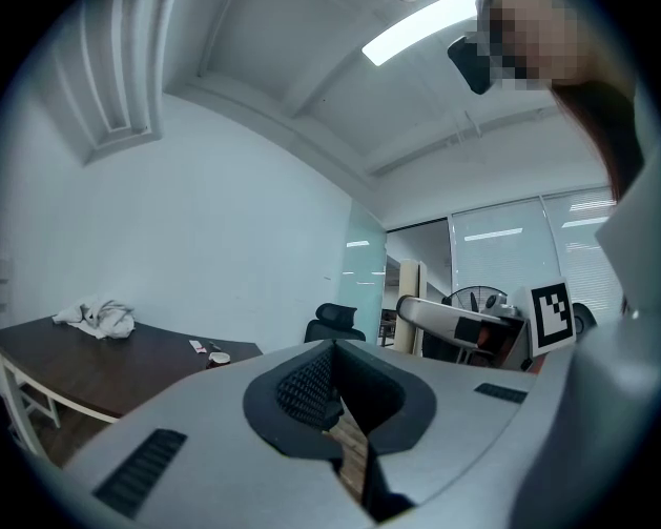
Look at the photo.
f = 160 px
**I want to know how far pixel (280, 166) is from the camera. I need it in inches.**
59.3 in or so.

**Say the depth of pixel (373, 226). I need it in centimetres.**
The camera is 237.7 cm from pixel (373, 226).

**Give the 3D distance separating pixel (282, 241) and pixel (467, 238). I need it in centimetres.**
That's roughly 225.6 cm.

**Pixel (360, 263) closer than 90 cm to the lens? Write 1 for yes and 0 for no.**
0

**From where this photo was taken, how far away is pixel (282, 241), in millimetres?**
About 1456 mm.

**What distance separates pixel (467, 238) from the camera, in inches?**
Its depth is about 66.1 in.

